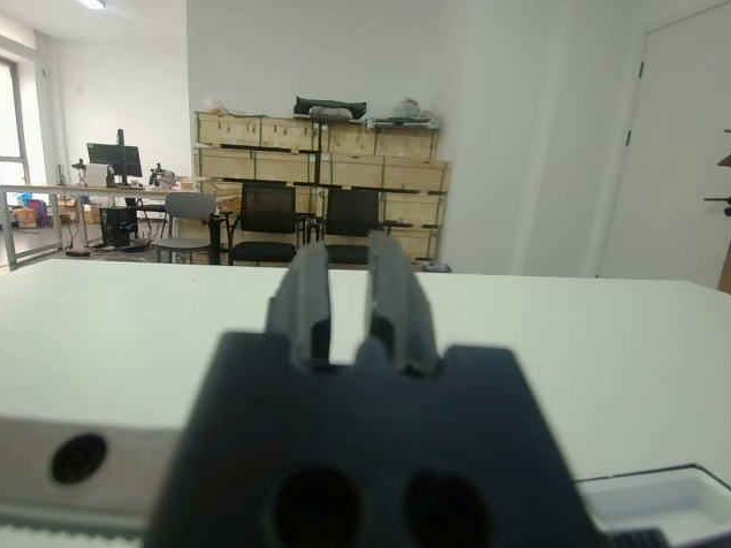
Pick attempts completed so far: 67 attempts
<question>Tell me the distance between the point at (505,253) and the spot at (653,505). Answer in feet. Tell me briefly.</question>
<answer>Somewhere around 9.2 ft.</answer>
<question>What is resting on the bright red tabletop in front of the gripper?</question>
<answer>The tabletop is white, not red.</answer>
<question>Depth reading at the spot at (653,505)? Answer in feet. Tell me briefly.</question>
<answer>About 0.6 ft.</answer>
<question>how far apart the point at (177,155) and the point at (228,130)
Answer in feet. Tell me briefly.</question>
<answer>My estimate is 4.1 ft.</answer>
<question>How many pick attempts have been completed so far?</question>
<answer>67 attempts</answer>
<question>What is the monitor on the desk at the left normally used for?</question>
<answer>It is used for displaying images and information from a computer.</answer>
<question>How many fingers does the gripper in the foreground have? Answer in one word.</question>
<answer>Two</answer>
